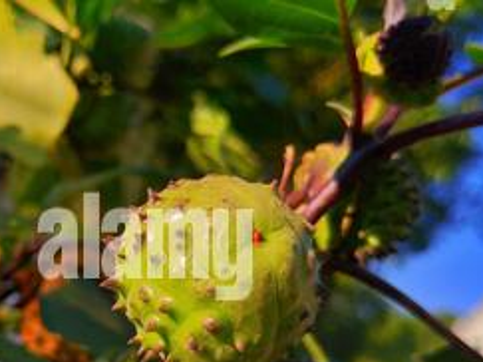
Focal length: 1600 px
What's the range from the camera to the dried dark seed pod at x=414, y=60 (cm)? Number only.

31.6

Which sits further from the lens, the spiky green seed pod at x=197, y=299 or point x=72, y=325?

point x=72, y=325

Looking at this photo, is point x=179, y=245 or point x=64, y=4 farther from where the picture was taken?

point x=64, y=4

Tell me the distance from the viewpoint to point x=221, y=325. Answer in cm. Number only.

28.0

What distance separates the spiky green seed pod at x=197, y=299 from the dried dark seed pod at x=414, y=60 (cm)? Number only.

7.2

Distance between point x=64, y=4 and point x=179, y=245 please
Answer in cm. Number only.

13.9

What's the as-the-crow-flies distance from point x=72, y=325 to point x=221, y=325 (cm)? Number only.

13.7

